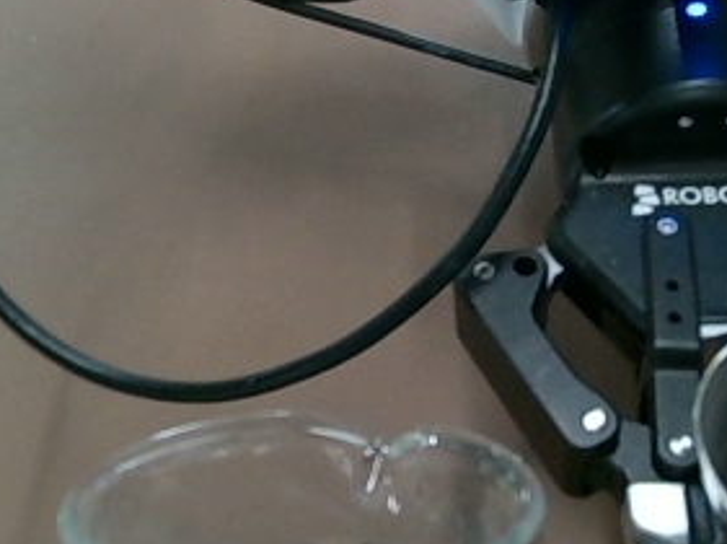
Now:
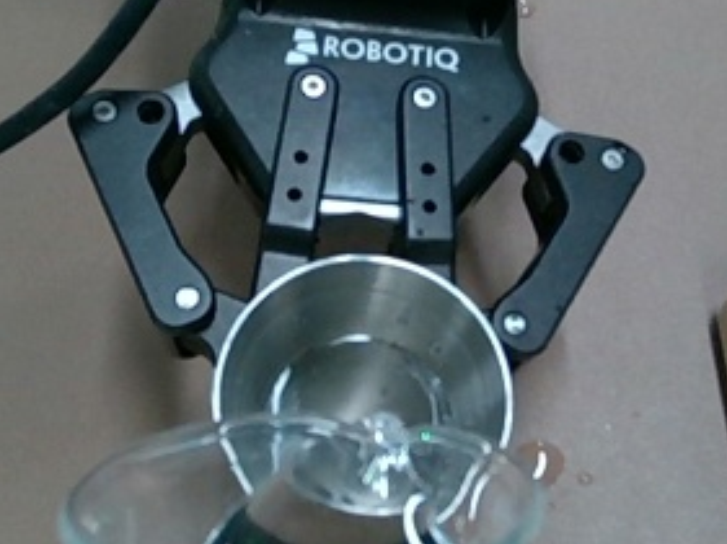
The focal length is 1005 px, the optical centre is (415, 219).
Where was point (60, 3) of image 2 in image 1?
[291, 330]
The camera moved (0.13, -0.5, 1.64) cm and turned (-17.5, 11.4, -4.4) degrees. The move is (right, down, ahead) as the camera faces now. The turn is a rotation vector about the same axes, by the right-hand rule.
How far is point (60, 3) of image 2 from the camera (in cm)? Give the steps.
Match in image 1: (291, 330)
Lens distortion: small
Without the rotation = (291, 330) rotated by (17.5, -11.4, 4.4) degrees = (79, -2)
Shift in x = 79 − 60 = 19 px
Pixels from centre = 79 − 415 = -336 px
Depth = (focal length × move right − pixels from centre × move ahead) ÷ shift = (1005 × 0.13 − (-336) × 1.64) ÷ 19 = (130.65 − (-551.04)) ÷ 19 = 681.69 ÷ 19 = 35.9 cm
